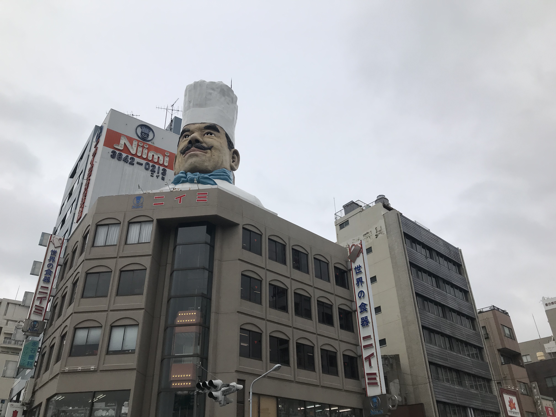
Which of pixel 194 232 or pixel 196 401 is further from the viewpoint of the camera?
pixel 194 232

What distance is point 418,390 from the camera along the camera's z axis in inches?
1719

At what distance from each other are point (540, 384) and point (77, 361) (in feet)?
213

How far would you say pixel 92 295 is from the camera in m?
33.3

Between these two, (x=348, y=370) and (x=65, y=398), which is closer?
(x=65, y=398)

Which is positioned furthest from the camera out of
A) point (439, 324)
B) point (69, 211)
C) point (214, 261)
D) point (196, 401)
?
point (69, 211)

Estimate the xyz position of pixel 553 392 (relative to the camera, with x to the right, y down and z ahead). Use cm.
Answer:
(3828, 2552, 6631)

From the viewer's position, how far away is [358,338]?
1631 inches

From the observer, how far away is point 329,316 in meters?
40.5

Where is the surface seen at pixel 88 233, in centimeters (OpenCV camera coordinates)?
(-1418, 190, 3578)

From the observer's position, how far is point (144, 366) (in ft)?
102

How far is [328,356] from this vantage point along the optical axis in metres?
38.3

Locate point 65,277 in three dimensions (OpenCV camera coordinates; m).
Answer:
(-17.39, 5.66, 38.97)

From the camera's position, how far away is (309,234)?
4322 cm

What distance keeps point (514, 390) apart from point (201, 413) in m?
42.9

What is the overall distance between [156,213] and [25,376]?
17930 mm

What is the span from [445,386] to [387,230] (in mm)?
17024

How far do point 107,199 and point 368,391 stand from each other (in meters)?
25.6

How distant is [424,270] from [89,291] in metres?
35.6

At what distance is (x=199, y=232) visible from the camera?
3584 cm

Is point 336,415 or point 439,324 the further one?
point 439,324

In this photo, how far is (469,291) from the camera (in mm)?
59062

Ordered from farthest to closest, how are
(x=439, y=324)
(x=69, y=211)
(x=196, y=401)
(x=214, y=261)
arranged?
1. (x=69, y=211)
2. (x=439, y=324)
3. (x=214, y=261)
4. (x=196, y=401)
